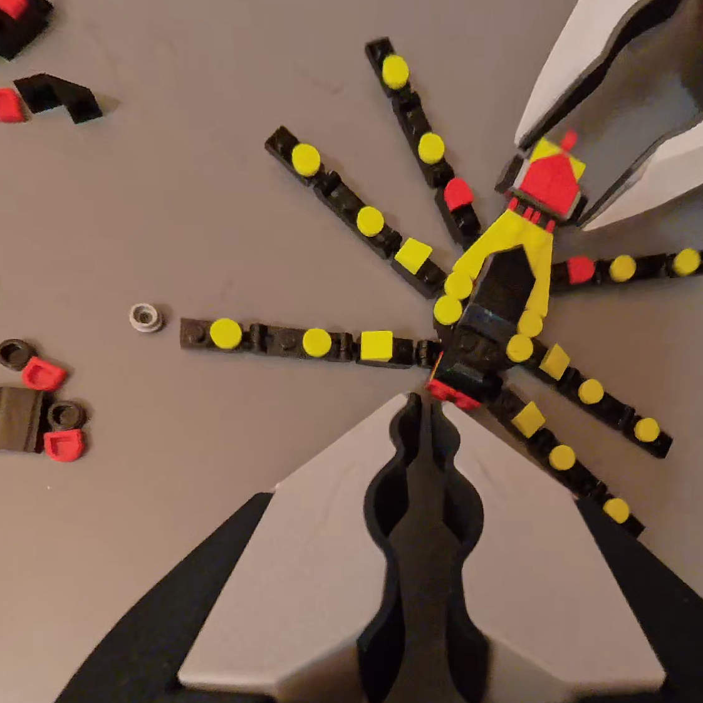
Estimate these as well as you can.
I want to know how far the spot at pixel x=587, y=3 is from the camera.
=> Looks like 14.2 cm.
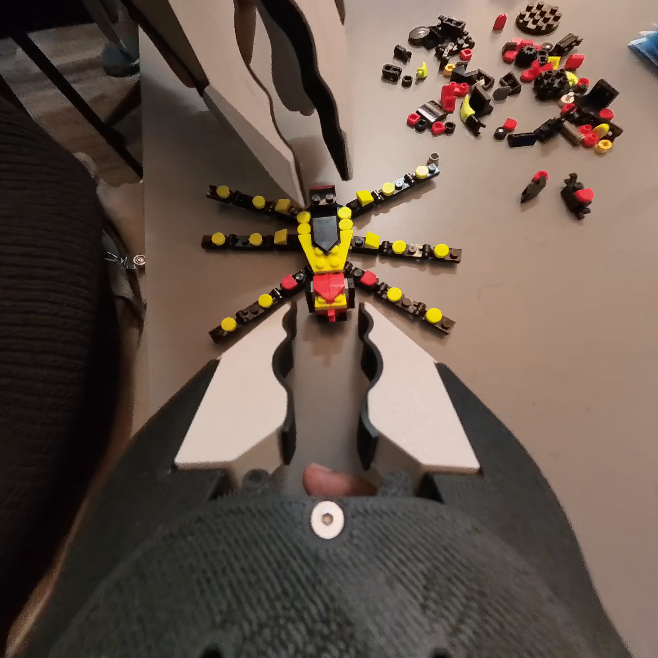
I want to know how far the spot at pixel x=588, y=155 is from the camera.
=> Looks like 18.3 cm.
